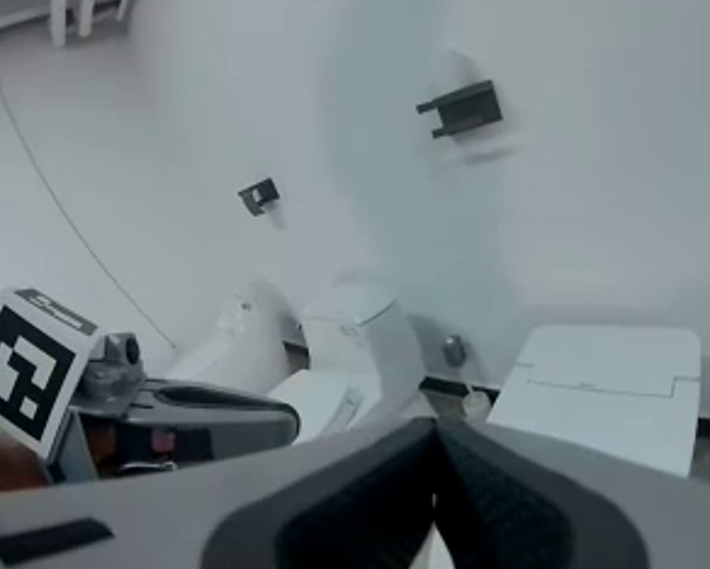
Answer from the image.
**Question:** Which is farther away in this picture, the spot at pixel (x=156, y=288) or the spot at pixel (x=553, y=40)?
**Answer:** spot at pixel (x=156, y=288)

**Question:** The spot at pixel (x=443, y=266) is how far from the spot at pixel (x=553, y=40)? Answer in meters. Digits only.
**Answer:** 0.744

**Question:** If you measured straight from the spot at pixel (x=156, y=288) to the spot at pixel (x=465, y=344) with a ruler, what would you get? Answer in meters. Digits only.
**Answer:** 2.191

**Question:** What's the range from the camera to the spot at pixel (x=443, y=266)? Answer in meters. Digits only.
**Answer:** 1.168

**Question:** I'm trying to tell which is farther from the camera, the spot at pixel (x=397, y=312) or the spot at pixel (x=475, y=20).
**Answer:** spot at pixel (x=397, y=312)

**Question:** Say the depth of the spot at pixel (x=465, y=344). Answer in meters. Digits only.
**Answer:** 1.291

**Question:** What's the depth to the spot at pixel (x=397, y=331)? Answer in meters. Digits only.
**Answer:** 1.176

